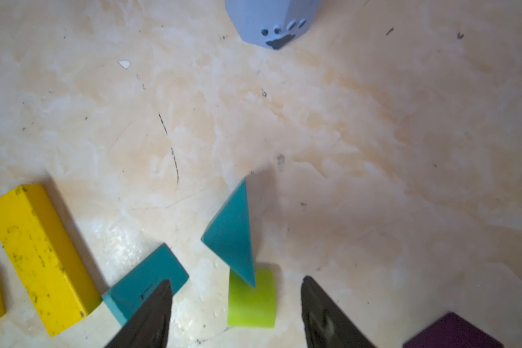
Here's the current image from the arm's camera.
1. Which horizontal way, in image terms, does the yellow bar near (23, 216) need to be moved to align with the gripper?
right
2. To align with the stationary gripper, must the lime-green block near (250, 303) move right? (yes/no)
no
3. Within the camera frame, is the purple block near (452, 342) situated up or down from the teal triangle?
down
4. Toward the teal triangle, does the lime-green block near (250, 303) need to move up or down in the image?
up
